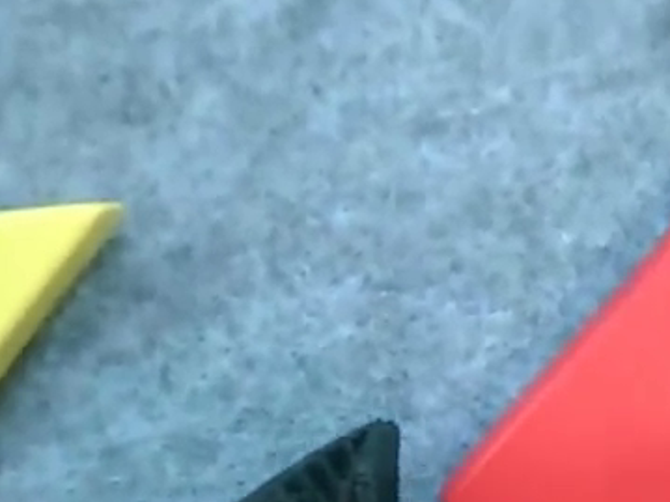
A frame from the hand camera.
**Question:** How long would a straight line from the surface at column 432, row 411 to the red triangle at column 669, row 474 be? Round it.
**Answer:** About 0.03 m, straight-line.

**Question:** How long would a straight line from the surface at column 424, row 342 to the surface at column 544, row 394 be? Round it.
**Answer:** About 0.02 m, straight-line.

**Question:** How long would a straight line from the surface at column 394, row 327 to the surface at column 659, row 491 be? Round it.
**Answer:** About 0.04 m, straight-line.

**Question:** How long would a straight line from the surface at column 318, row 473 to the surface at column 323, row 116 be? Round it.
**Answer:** About 0.05 m, straight-line.

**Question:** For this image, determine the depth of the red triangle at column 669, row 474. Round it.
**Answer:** 0.11 m from the camera.

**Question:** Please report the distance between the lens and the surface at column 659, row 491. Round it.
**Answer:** Around 0.11 m.

